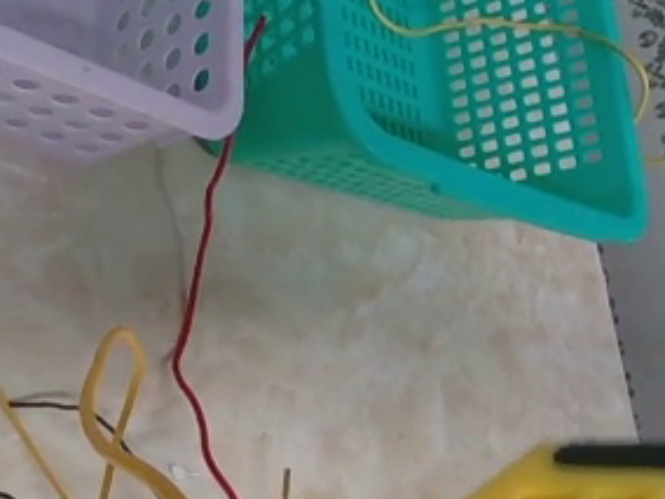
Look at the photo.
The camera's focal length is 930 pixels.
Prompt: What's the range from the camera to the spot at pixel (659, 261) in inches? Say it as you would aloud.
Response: thirty inches

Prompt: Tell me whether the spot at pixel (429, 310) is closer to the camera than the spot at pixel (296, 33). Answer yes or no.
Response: no

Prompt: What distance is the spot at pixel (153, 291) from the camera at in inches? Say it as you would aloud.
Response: fifteen inches

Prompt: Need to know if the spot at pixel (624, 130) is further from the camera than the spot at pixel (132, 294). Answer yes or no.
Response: yes

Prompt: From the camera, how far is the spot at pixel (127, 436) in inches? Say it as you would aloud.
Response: fourteen inches

